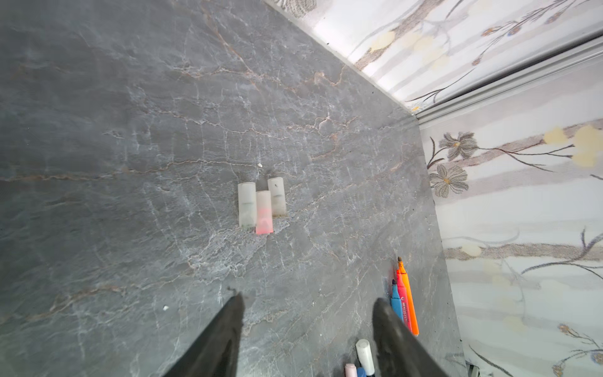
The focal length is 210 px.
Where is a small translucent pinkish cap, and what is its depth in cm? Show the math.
Position in the image: (264, 207)
Endpoints: (261, 191), (264, 233)
Size in the image = √((264 − 261)² + (233 − 191)²) = 42 px
True size ≈ 3.5 cm
Distance from the camera = focal length × true size ÷ size in the image = 210 × 3.5 ÷ 42 = 17.5 cm
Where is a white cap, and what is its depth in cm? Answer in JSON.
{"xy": [363, 347], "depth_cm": 25.2}
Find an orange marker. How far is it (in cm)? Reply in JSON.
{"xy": [400, 264], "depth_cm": 36.8}
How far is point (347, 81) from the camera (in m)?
0.37
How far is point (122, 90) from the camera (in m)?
0.14
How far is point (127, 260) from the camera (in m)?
0.13
